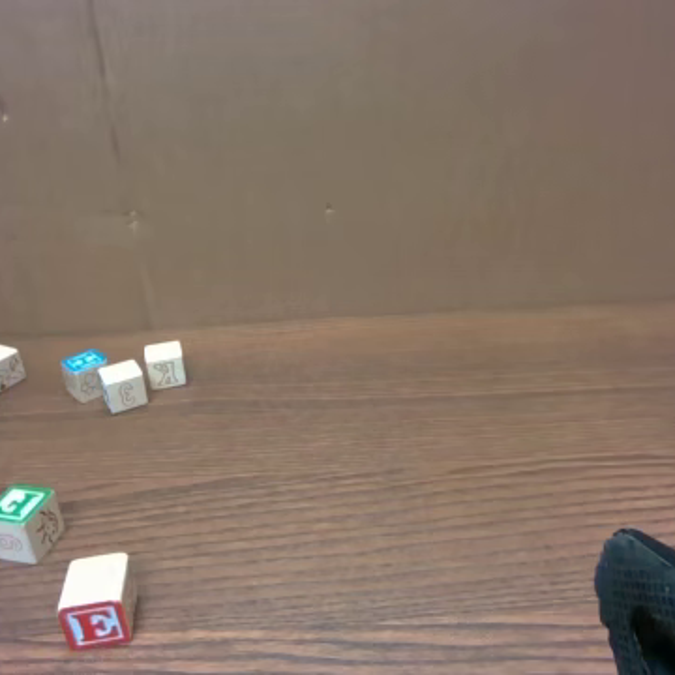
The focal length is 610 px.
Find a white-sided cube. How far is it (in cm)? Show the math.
Position in the image: (98, 599)
Edge pixels: (58, 605), (136, 597)
Size in pixels = √((136 − 58)² + (605 − 597)²) = 78 px
Physical size ≈ 3.7 cm
Distance = focal length × physical size ÷ size in pixels = 610 × 3.7 ÷ 78 = 28.9 cm
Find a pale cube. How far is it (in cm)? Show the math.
Position in the image: (122, 387)
Edge pixels: (118, 364), (128, 410)
Size in pixels = √((128 − 118)² + (410 − 364)²) = 47 px
Physical size ≈ 3.8 cm
Distance = focal length × physical size ÷ size in pixels = 610 × 3.8 ÷ 47 = 49.3 cm
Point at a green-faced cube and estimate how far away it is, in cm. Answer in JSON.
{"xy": [23, 518], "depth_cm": 33.9}
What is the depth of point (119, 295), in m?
0.626
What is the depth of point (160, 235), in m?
0.599
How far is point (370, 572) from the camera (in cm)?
32.8
